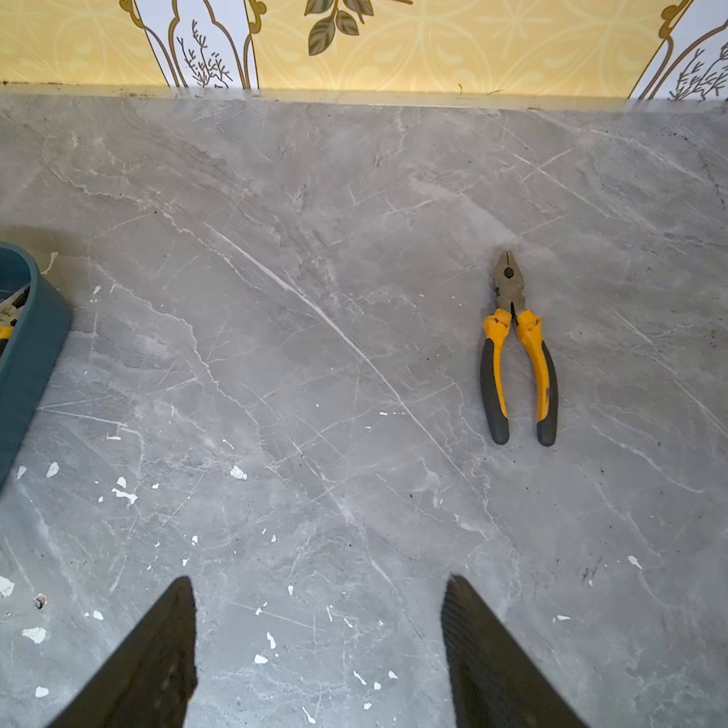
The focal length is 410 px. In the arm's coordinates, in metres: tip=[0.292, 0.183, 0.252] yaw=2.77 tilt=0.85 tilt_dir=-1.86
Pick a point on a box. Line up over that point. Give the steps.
Box: pixel (11, 429)
Where the gripper would land: (342, 560)
Offset right in the picture ~ -0.284 m
Offset up in the picture ~ 0.094 m
Picture right, in the arm's axes = (cos(yaw), sin(yaw)) = (cos(2.77), sin(2.77)) = (-0.932, 0.363)
Picture up, in the arm's axes = (-sin(yaw), cos(yaw)) = (-0.363, -0.932)
Move = offset right * picture right + offset up * picture up = -0.284 * (-0.932, 0.363) + 0.094 * (-0.363, -0.932) = (0.231, -0.191) m
Target = tip + move = (0.292, 0.183) + (0.231, -0.191) = (0.523, -0.008) m
Distance to move = sqrt(0.231**2 + (-0.191)**2) = 0.300 m
Lined up before moving (within 0.02 m)? 0.300 >= 0.02, so no
